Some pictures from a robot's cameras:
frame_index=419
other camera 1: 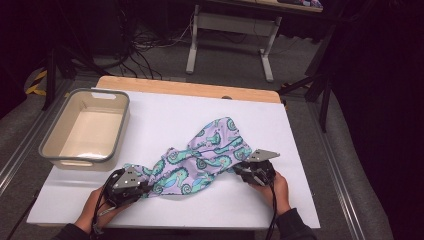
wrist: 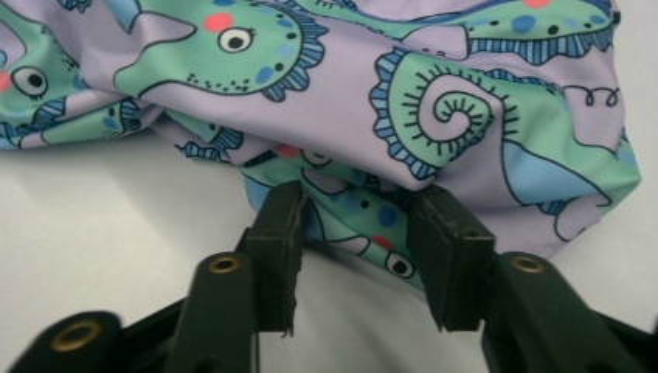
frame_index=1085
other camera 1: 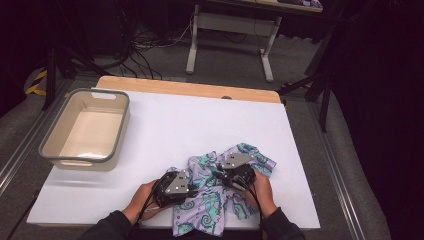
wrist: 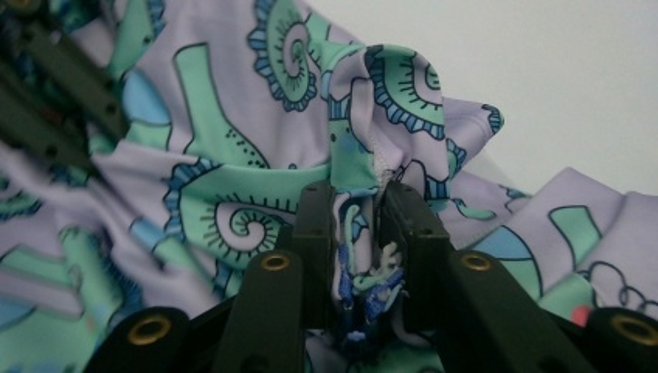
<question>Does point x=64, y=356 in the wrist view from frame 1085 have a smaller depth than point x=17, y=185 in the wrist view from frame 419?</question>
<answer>yep</answer>
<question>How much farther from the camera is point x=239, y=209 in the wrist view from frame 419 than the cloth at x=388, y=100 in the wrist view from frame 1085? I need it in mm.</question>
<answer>25</answer>
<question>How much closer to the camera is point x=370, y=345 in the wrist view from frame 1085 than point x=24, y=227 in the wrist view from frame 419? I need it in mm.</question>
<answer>38</answer>
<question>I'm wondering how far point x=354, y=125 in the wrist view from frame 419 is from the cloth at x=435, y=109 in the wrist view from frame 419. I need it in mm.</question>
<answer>29</answer>
